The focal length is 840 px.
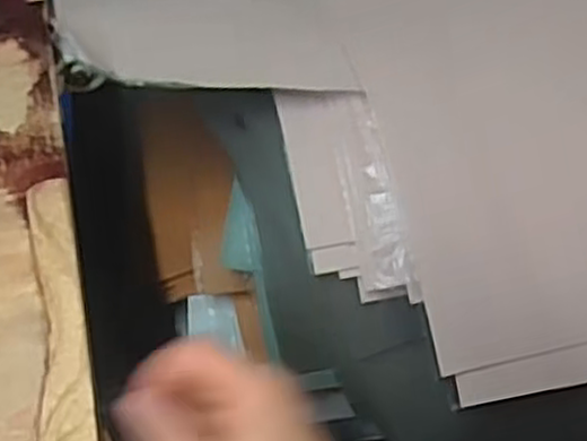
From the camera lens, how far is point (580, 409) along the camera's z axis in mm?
729

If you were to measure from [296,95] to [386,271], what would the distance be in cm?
14.6

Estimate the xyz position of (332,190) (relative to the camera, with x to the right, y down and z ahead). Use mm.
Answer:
(26, -21, 606)

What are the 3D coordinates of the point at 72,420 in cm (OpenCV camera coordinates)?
(-11.5, 10.4, 42.4)

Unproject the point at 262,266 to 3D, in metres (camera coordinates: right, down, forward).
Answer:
(-0.026, 0.037, 0.681)

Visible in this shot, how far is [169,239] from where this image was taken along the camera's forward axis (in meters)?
0.75

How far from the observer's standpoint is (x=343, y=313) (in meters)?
0.69

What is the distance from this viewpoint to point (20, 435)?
43.0 cm

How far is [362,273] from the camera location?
60.2 centimetres

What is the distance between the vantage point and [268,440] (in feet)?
1.23

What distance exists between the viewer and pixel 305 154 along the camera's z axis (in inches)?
24.02

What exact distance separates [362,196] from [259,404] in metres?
0.25

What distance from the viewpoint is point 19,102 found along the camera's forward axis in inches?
21.73

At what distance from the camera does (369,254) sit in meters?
0.60
